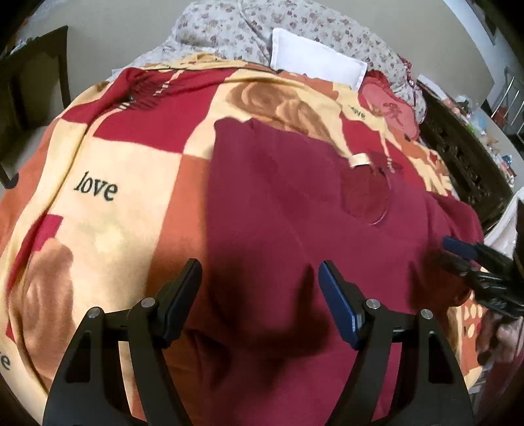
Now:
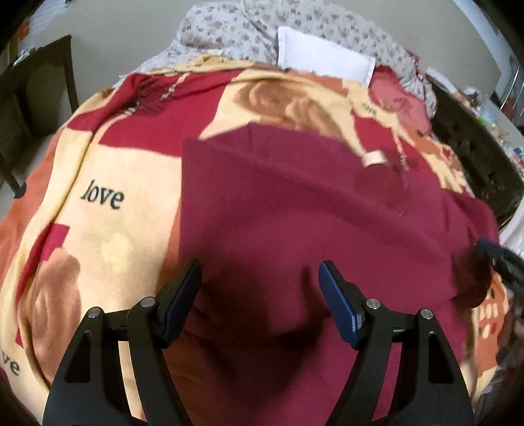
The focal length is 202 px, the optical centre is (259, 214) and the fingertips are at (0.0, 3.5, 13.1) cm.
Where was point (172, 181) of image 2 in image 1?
[165, 176]
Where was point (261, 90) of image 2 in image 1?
[253, 90]
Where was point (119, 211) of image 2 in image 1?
[112, 202]
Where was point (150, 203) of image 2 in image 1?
[143, 196]
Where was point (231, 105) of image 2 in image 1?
[223, 103]
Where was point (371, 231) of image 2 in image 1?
[356, 229]
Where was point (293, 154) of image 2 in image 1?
[283, 154]
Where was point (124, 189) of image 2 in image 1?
[118, 181]
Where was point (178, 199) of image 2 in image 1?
[171, 194]
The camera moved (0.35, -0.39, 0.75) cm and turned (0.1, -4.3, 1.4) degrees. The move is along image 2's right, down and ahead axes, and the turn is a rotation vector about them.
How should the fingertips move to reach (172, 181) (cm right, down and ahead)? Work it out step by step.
Match in image 1: (165, 176)
Lens distortion: too large to triangulate
Depth ≈ 16.7 cm
Right of the camera ≈ -7.8 cm
Down from the camera ≈ -3.0 cm
From the fingertips = (right, down, depth) − fingertips = (-7.8, -3.0, 16.7) − (0.0, 3.5, 13.1) = (-7.8, -6.5, 3.6) cm
Between the fingers? no
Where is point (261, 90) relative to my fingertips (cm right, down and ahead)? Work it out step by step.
Match in image 1: (253, 90)
Lens distortion: too large to triangulate
Depth ≈ 26.8 cm
Right of the camera ≈ 0.3 cm
Down from the camera ≈ -19.0 cm
From the fingertips = (right, down, depth) − fingertips = (0.3, -19.0, 26.8) − (0.0, 3.5, 13.1) = (0.3, -22.5, 13.7) cm
Between the fingers? no
